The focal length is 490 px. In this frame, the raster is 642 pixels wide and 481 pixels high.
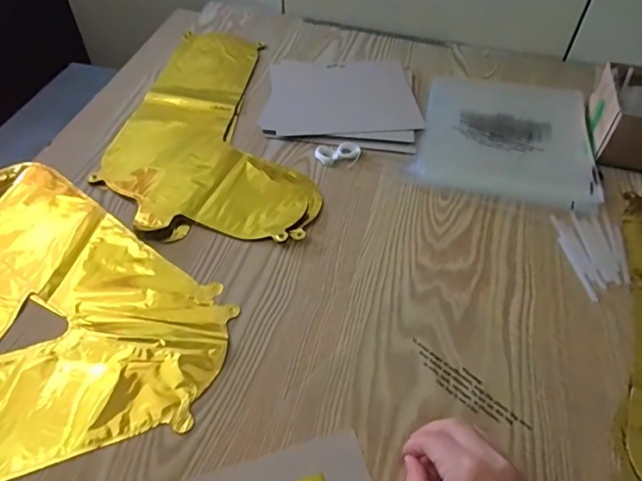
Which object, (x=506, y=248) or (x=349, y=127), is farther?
(x=349, y=127)

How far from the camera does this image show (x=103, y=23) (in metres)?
1.18

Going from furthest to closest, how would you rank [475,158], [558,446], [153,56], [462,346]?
[153,56] > [475,158] > [462,346] > [558,446]

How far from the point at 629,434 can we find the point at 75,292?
0.49 metres

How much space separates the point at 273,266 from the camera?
0.48m

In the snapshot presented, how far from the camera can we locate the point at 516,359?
0.42 m

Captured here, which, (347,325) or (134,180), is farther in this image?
(134,180)

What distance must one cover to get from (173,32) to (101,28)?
0.56 metres

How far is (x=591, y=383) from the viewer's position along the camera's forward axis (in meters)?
0.41

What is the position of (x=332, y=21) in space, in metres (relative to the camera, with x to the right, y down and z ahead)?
(0.020, -0.376, 0.835)

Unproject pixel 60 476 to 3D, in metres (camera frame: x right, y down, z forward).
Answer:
(-0.188, 0.171, 0.353)

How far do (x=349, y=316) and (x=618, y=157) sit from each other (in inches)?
15.48

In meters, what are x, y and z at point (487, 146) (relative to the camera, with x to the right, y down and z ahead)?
(0.208, -0.117, 0.611)

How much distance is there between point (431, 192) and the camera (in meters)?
0.56

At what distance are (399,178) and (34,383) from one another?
1.362ft

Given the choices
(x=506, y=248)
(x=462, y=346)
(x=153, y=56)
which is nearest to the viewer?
(x=462, y=346)

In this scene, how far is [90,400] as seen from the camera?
0.39m

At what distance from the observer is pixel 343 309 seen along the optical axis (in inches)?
17.78

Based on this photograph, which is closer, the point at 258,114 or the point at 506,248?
the point at 506,248

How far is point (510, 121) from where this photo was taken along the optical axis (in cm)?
64.6

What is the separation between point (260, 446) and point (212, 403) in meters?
0.05

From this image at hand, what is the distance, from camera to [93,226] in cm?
50.9

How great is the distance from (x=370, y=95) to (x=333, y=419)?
0.46m
